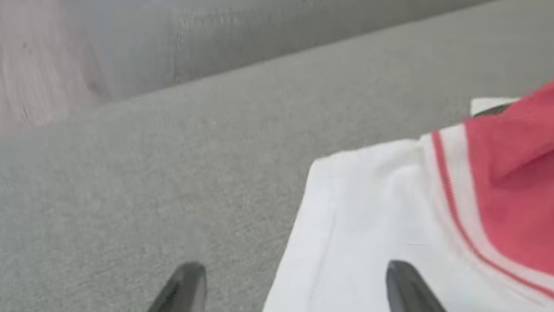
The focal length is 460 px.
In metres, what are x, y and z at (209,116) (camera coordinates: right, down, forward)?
(-0.035, -0.020, 0.247)

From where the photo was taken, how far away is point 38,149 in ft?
0.765

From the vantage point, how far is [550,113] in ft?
0.574

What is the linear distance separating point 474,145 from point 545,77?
0.400 feet

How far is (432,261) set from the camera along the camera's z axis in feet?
0.497

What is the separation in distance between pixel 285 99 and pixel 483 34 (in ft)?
0.462

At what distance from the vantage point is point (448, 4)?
0.479 m

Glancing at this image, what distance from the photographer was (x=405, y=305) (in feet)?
0.284

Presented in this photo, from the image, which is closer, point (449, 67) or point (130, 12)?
point (449, 67)

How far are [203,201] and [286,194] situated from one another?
0.121 ft

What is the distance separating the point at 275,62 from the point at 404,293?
21.1 centimetres

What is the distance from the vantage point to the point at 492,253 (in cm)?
14.9

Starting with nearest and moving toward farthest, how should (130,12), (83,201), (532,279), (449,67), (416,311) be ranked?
(416,311) → (532,279) → (83,201) → (449,67) → (130,12)

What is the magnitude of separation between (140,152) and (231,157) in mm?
45

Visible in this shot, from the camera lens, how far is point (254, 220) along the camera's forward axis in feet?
0.638

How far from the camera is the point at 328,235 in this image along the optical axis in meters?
0.174

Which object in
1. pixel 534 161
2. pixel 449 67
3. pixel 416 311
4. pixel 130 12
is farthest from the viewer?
pixel 130 12

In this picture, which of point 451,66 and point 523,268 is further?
point 451,66

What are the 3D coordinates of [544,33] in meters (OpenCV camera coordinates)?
(0.170, -0.077, 0.298)

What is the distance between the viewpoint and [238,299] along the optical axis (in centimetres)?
16.7

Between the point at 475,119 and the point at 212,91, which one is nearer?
the point at 475,119

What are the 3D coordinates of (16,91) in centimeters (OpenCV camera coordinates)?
(-47.7, -11.5, 87.7)

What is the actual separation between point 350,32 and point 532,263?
33.6 centimetres
